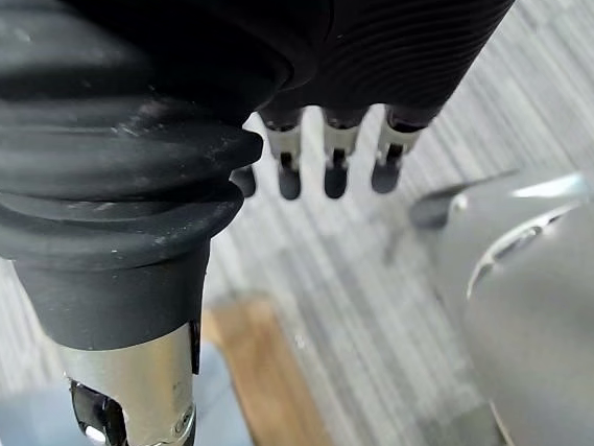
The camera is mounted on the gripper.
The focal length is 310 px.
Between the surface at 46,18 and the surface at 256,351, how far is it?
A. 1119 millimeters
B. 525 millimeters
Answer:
B. 525 millimeters
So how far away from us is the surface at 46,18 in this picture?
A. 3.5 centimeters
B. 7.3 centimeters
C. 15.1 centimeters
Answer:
A. 3.5 centimeters
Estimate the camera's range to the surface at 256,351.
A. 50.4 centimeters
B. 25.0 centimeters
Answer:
A. 50.4 centimeters
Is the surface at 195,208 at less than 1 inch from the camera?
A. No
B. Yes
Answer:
A. No
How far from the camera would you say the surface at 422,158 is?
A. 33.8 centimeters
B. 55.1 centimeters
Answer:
B. 55.1 centimeters
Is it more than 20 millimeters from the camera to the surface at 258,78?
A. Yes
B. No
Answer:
A. Yes
